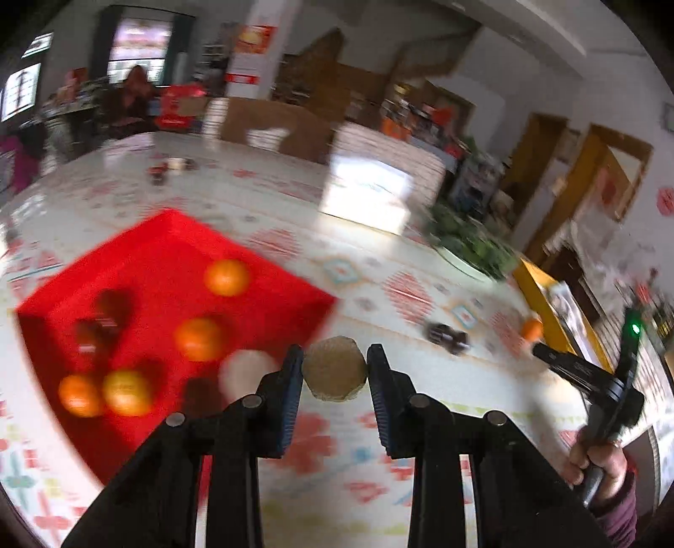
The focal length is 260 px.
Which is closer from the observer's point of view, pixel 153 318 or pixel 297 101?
pixel 153 318

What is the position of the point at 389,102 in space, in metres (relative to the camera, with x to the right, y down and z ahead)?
(0.575, -1.974, 2.274)

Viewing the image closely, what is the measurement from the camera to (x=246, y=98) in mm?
714

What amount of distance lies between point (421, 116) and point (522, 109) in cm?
216.9

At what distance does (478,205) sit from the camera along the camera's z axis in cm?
334.7

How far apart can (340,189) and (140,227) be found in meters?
0.290

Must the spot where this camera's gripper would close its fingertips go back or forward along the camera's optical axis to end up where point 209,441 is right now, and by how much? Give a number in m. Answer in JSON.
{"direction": "back", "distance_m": 0.070}

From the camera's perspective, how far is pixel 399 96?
2.239 m

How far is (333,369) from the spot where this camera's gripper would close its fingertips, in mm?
21

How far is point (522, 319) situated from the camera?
1.237 feet

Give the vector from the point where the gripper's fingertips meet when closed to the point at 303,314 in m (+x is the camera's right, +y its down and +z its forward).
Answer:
(-0.030, -0.006, 0.113)

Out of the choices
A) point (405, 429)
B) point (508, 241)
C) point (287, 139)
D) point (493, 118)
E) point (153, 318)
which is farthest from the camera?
point (493, 118)

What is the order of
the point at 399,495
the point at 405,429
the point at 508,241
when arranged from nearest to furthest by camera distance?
the point at 405,429 → the point at 399,495 → the point at 508,241

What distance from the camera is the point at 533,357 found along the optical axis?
0.307 meters

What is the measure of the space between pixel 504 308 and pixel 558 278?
5.079 feet

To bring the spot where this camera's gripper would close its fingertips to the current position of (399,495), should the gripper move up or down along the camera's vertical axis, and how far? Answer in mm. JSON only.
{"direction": "down", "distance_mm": 120}

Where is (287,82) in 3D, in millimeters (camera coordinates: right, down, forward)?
(-668, -2742, 2710)

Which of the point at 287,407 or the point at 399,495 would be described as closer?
the point at 287,407

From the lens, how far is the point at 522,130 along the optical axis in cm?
268.5

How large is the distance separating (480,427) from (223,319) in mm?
206

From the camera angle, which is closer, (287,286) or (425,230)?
(287,286)

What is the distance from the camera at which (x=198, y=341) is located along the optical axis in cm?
16.1

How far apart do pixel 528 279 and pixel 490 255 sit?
0.161m

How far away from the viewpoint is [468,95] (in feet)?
10.566

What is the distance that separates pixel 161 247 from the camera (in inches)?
9.70

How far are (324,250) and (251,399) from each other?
0.913 ft

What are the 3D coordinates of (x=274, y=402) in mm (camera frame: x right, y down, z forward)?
(-20, 38, 76)
